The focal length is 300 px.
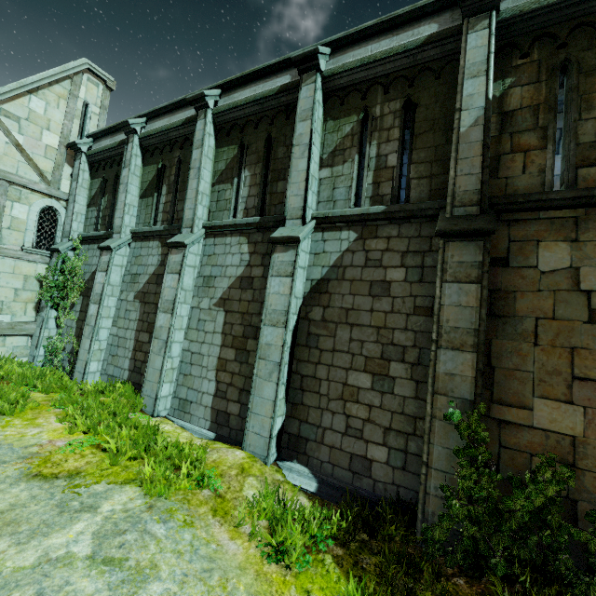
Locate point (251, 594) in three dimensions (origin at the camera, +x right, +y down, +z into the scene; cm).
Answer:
(-53, 343, 345)

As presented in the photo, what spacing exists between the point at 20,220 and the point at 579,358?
56.5ft

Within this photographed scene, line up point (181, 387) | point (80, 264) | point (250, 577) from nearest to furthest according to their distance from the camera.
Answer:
point (250, 577)
point (181, 387)
point (80, 264)

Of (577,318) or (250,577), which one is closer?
(250,577)

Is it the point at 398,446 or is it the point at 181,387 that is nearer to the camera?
the point at 398,446

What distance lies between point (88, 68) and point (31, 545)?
17.5m

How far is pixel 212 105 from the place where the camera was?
360 inches

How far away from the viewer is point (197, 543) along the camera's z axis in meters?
3.97

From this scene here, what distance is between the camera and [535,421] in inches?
185

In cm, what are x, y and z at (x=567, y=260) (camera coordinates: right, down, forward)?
(443, -62, 489)

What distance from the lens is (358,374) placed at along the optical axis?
20.0 ft

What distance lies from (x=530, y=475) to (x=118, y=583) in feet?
18.6

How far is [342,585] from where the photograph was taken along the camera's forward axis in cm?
349

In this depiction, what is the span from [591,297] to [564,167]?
2316mm

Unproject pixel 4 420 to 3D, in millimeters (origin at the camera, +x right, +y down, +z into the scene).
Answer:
(-6405, 2669, 6496)

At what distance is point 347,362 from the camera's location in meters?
6.23

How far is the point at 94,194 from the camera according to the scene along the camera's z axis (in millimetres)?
12633

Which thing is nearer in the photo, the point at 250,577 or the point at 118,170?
the point at 250,577

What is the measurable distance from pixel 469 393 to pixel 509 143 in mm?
4649

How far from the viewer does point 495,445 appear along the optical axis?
15.9 ft

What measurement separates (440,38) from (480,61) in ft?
3.71

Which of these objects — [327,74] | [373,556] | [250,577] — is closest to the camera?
[250,577]

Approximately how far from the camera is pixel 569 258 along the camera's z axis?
489 centimetres
